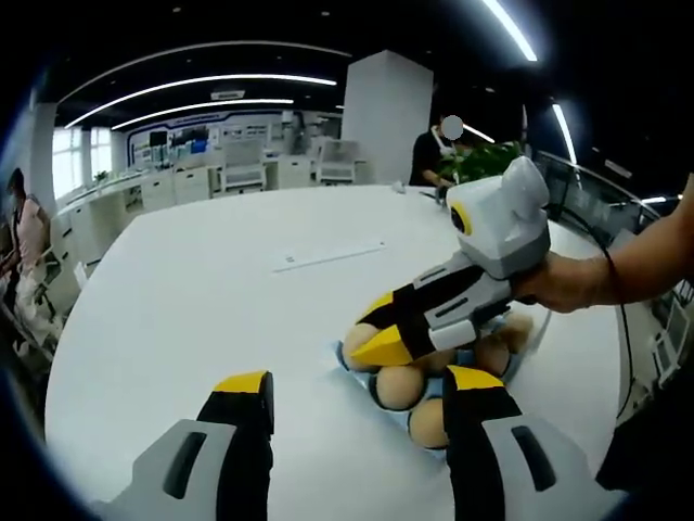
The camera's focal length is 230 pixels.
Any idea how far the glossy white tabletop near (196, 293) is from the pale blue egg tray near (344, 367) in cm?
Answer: Approximately 25.5 cm.
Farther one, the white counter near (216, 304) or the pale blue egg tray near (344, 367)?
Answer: The white counter.
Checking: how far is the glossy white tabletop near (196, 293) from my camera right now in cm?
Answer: Approximately 29.4 cm.
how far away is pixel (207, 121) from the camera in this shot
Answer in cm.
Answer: Approximately 451.4 cm.
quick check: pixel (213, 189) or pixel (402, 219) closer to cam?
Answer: Pixel (402, 219).
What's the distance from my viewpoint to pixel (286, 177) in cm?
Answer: Approximately 238.0 cm.
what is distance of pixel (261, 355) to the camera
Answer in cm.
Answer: Approximately 22.6 cm.
